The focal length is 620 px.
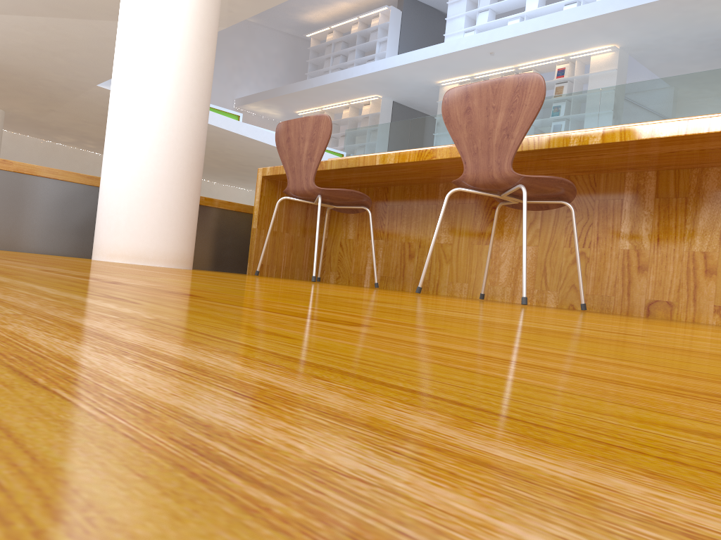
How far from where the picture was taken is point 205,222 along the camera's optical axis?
3.52 meters

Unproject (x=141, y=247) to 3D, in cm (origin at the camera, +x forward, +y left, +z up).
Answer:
(261, 91, 10)

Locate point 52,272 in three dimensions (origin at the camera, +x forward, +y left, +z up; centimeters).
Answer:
(60, 29, 0)

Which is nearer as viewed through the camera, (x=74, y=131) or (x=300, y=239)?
(x=300, y=239)

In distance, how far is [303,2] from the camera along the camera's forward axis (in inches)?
580

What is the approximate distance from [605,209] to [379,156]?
3.20 feet

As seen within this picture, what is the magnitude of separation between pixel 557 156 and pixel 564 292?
60 cm

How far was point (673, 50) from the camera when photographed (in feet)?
32.2

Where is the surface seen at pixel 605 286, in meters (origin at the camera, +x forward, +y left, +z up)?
(2.45, -0.96, -0.06)

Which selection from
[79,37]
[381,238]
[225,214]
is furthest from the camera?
[79,37]

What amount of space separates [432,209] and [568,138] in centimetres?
107

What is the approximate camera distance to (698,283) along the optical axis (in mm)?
2206

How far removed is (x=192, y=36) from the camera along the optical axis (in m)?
2.68

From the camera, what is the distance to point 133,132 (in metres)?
2.61

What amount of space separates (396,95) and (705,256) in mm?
11967

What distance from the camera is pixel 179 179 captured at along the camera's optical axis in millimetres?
2677

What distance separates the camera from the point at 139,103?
261 cm

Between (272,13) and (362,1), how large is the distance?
245 centimetres

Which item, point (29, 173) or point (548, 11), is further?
point (548, 11)

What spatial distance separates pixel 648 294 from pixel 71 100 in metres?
10.1

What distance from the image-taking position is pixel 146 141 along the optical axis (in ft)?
8.56

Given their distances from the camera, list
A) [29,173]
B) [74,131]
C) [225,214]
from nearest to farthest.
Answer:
[29,173]
[225,214]
[74,131]

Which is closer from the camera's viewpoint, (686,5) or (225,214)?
(225,214)
